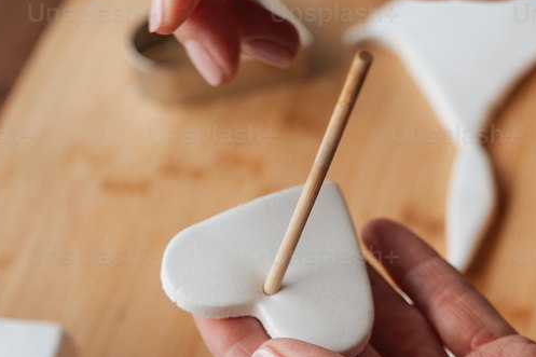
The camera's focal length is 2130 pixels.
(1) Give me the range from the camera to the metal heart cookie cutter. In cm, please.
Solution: 74.9 cm.
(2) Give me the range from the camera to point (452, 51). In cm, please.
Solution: 76.4 cm.
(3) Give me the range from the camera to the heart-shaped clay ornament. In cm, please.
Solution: 62.3 cm.
